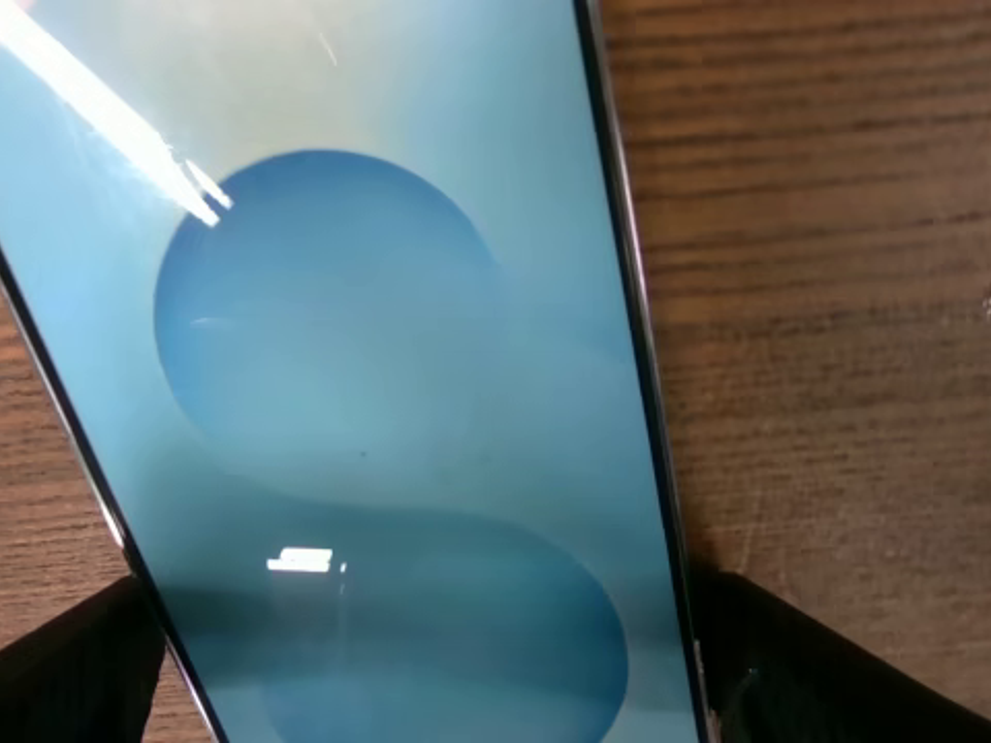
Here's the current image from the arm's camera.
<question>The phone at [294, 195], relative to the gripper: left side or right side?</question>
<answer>left</answer>
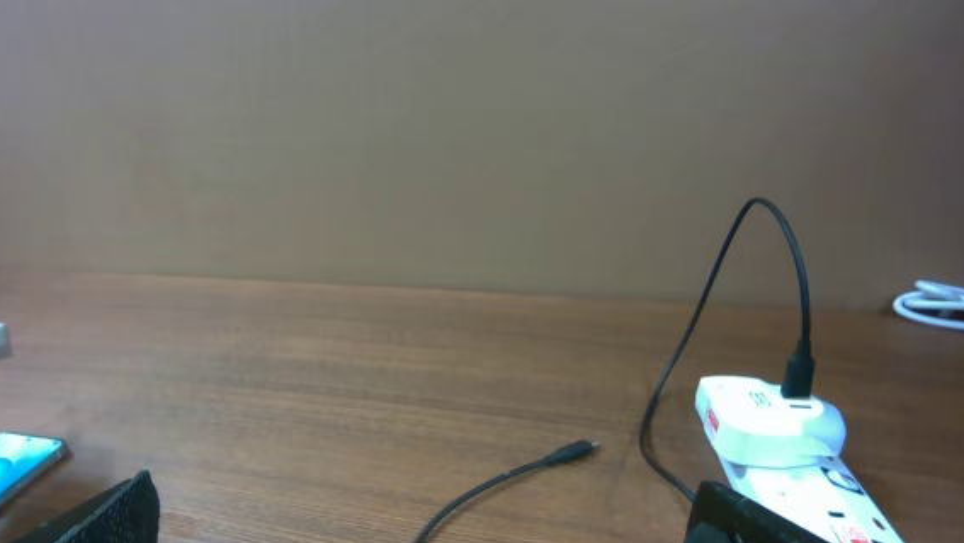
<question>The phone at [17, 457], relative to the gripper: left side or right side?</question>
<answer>left</answer>
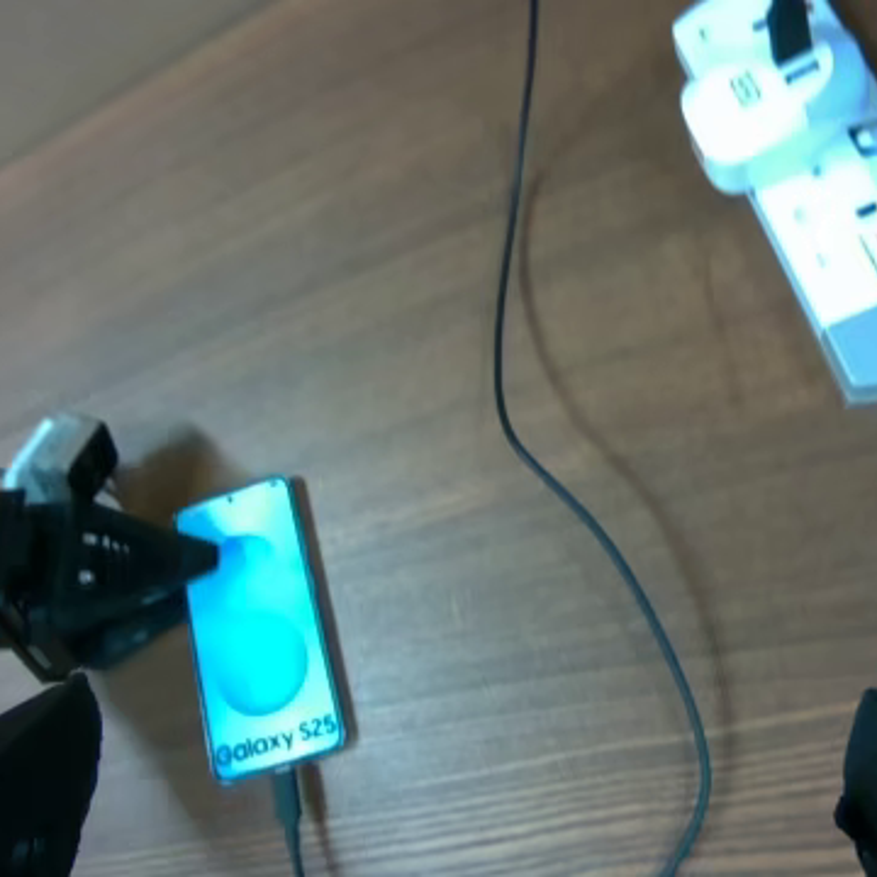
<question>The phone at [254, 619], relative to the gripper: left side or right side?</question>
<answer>left</answer>
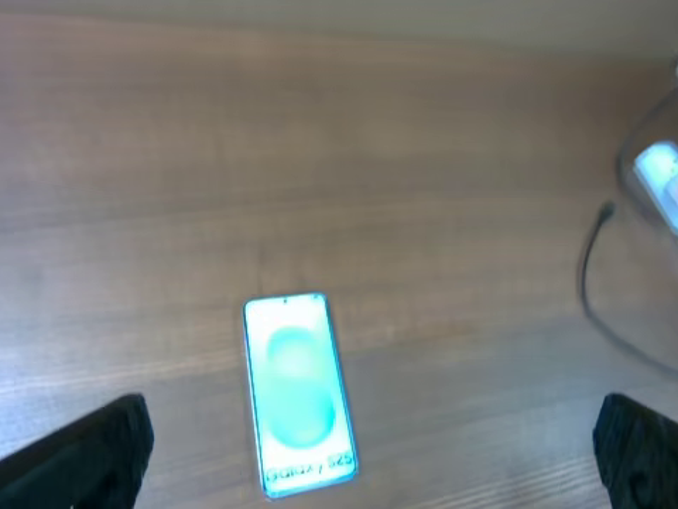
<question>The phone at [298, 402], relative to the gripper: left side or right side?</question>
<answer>left</answer>
